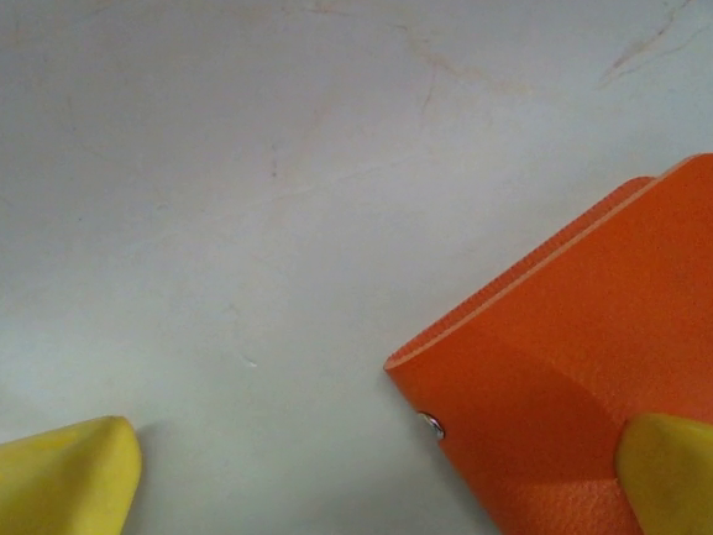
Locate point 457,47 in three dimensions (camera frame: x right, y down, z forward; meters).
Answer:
(0.021, -0.046, 0.099)

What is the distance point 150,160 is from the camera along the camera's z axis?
9.9 centimetres

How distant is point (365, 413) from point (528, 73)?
79 mm

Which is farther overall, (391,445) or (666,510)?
(391,445)

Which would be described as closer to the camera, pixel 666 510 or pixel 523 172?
pixel 666 510

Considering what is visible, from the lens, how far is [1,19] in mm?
98

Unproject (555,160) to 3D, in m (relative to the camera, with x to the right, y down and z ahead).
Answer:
(0.042, -0.023, 0.100)

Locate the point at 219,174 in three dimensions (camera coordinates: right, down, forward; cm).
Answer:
(-2.8, -1.9, 10.0)

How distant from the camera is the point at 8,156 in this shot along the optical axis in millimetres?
99

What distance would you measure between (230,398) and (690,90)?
0.117m

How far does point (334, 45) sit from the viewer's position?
99 mm

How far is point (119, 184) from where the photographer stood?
3.92 inches

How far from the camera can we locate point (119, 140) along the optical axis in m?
0.099

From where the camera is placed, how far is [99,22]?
0.099 metres

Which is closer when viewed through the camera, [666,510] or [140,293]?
[666,510]

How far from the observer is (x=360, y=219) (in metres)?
0.100

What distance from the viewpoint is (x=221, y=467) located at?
0.101 metres

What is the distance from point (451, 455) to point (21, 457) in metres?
0.072

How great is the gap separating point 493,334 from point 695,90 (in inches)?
2.74

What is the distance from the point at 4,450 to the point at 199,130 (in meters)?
0.066

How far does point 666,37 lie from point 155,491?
0.471 ft
